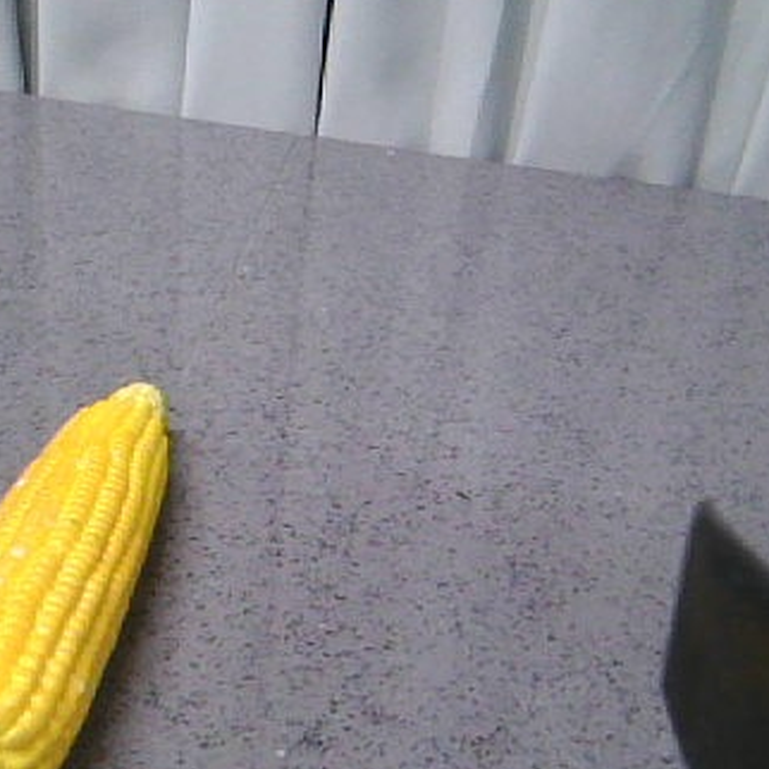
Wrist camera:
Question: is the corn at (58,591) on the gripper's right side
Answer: No.

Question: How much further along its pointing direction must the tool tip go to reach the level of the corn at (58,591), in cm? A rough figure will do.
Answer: Approx. 18cm.

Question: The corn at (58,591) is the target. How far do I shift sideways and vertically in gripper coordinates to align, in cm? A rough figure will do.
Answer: Left 6cm, down 11cm.

